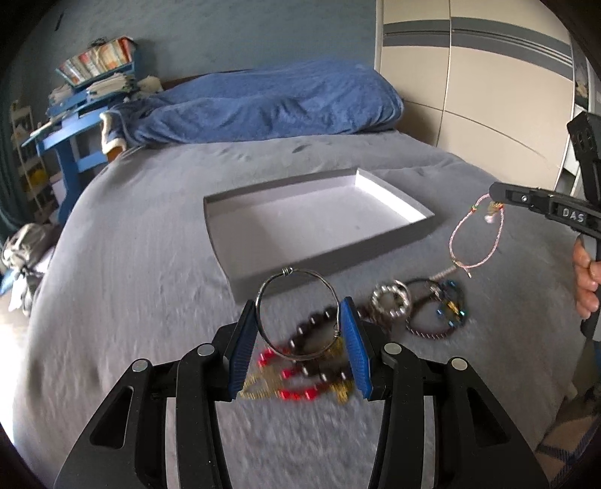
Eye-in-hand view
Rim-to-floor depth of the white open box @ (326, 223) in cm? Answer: 4
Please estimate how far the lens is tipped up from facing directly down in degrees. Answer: 52
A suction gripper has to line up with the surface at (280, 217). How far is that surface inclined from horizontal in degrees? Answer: 2
